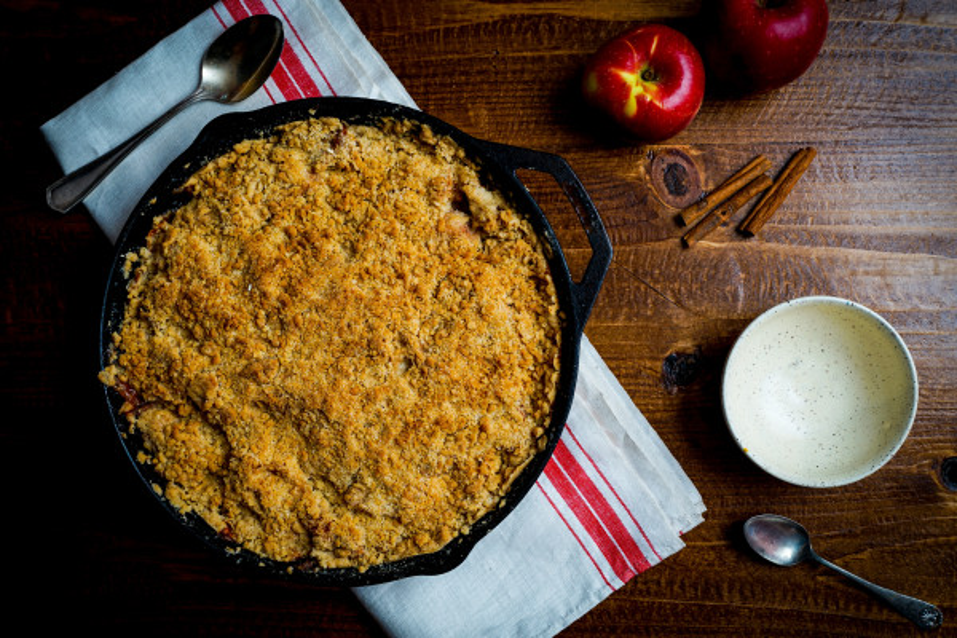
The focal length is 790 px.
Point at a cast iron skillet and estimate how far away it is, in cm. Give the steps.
Pixel: (496, 174)
Endpoints: (104, 313), (597, 294)
Size in pixels = √((597 − 104)² + (313 − 294)²) = 493 px
Real size ≈ 29.7 cm
Distance from the camera = focal length × real size ÷ size in pixels = 790 × 29.7 ÷ 493 = 47.6 cm
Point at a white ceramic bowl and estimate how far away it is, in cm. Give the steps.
Pixel: (820, 391)
Endpoints: (723, 385), (916, 397)
Size in pixels = √((916 − 723)² + (397 − 385)²) = 193 px
Real size ≈ 13.1 cm
Distance from the camera = focal length × real size ÷ size in pixels = 790 × 13.1 ÷ 193 = 53.6 cm
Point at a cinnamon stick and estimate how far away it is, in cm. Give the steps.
Pixel: (724, 190)
Endpoints: (681, 222), (769, 160)
Size in pixels = √((769 − 681)² + (222 − 160)²) = 108 px
Real size ≈ 7.4 cm
Distance from the camera = focal length × real size ÷ size in pixels = 790 × 7.4 ÷ 108 = 54.1 cm
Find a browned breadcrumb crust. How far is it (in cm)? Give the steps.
Pixel: (340, 345)
Endpoints: (222, 533), (458, 147)
Size in pixels = √((458 − 222)² + (533 − 147)²) = 452 px
Real size ≈ 27.0 cm
Distance from the camera = focal length × real size ÷ size in pixels = 790 × 27.0 ÷ 452 = 47.2 cm
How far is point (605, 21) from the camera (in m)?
0.550
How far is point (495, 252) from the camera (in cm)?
47.8
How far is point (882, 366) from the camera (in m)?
0.531
